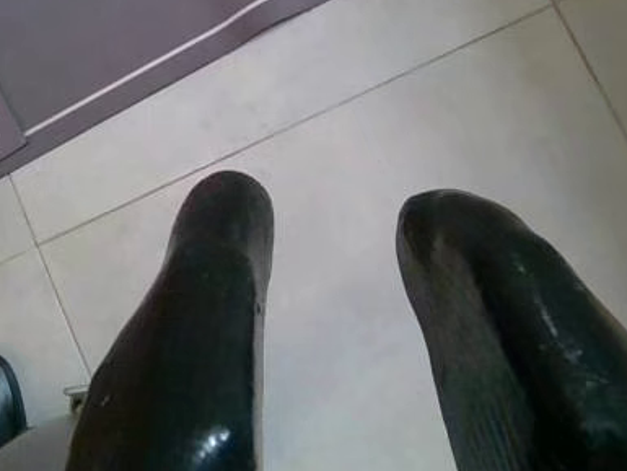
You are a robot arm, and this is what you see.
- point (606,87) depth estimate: 0.649 m
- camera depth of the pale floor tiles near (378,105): 0.647 m
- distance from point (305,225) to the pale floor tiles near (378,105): 0.138 m
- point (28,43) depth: 0.640 m
